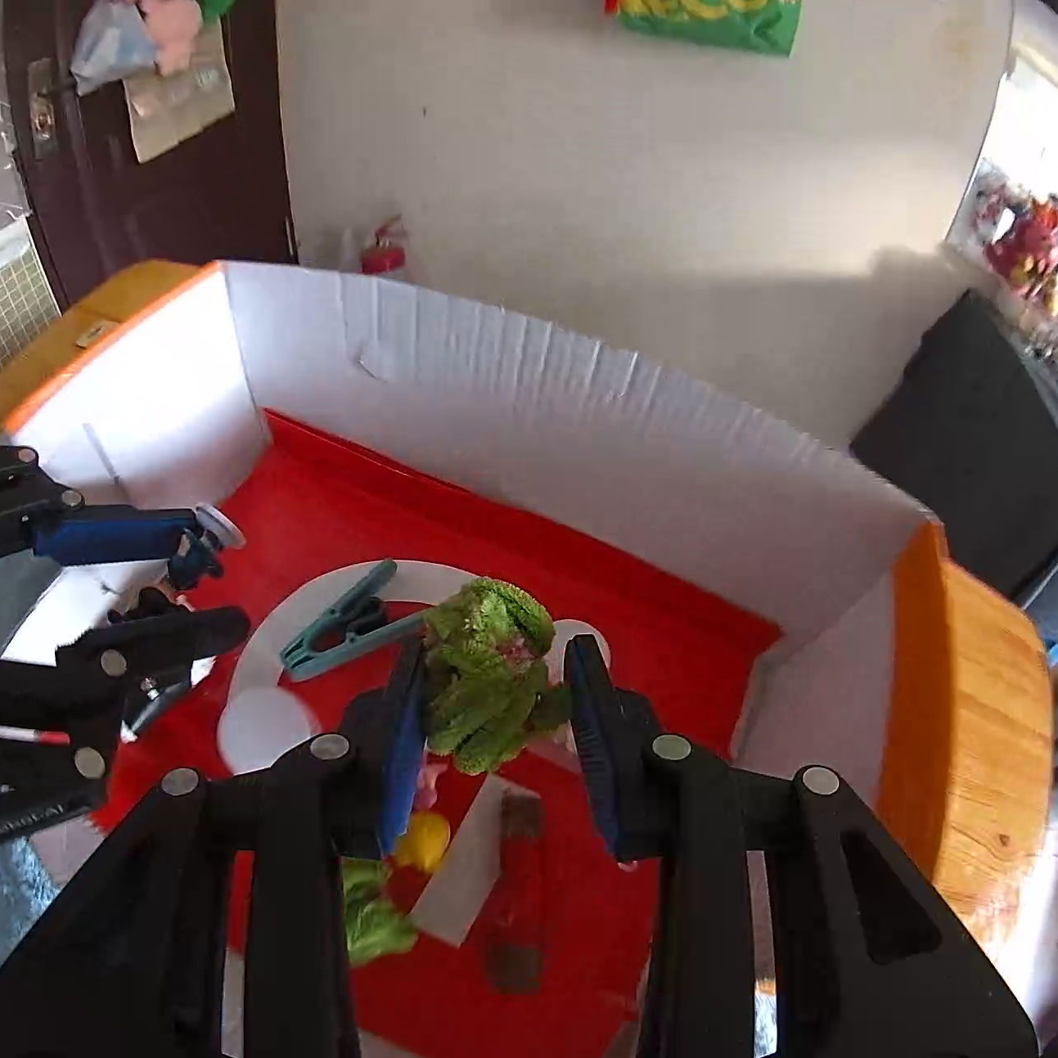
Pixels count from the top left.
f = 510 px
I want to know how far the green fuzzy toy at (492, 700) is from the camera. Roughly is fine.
about 9 cm
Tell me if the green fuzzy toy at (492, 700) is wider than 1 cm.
yes
